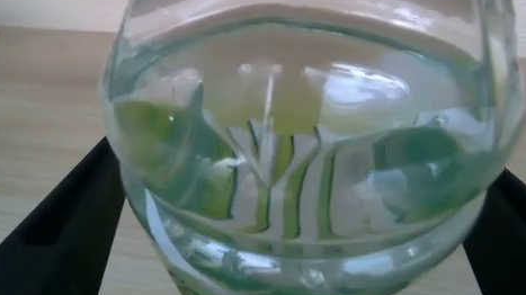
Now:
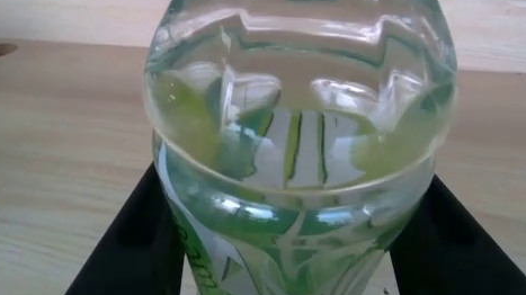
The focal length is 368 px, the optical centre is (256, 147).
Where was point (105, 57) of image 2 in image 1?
[93, 44]
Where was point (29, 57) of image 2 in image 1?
[14, 44]
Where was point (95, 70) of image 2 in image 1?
[82, 56]
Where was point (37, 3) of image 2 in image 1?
out of view
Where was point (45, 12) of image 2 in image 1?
out of view
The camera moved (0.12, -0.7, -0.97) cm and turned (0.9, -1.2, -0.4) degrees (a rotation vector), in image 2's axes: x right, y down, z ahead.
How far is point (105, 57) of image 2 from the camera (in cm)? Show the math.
Same point in image 1: (93, 44)
Lens distortion: small
With the camera's turn undone = (93, 44) rotated by (-0.9, 1.2, 0.4) degrees = (103, 50)
Shift in y = 50 - 57 = -7 px, too small to triangulate
Depth by eye ≈ 46.7 cm
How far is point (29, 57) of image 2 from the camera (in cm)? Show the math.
Same point in image 1: (14, 44)
Lens distortion: small
With the camera's turn undone = (14, 44) rotated by (-0.9, 1.2, 0.4) degrees = (27, 50)
Shift in y = 50 - 57 = -7 px, too small to triangulate
Depth by eye ≈ 48.0 cm
